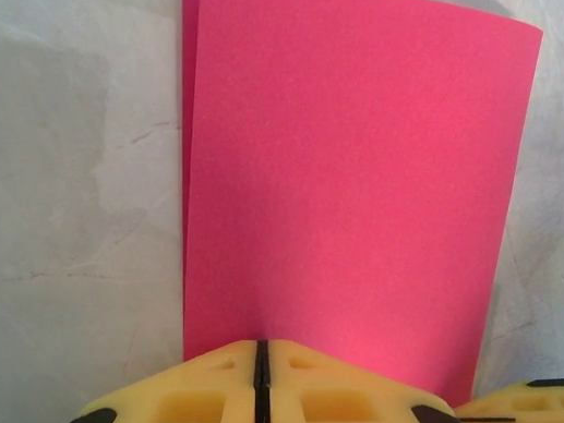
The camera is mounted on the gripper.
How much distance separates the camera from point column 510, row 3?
Roughly 117 millimetres.
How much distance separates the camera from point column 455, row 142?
Roughly 113 millimetres.
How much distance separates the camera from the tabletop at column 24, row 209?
Roughly 65 millimetres.
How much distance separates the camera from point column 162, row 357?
Roughly 82 millimetres.
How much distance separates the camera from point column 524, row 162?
Roughly 135 millimetres.
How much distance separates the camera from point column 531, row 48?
Roughly 123 millimetres.
